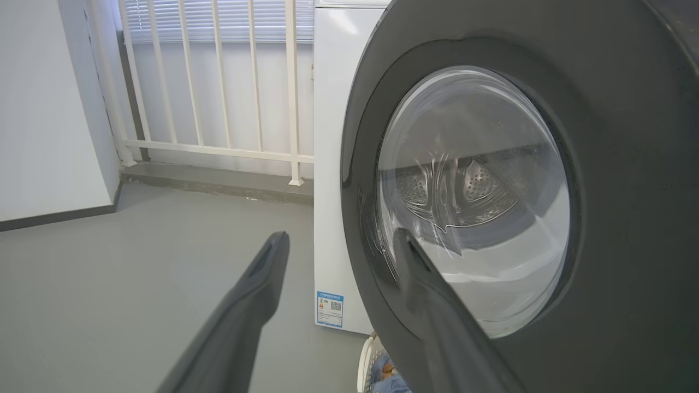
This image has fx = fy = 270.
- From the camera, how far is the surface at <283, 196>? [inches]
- 52 inches
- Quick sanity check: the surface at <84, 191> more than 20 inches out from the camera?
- Yes
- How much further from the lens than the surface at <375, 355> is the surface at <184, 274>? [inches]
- 13 inches
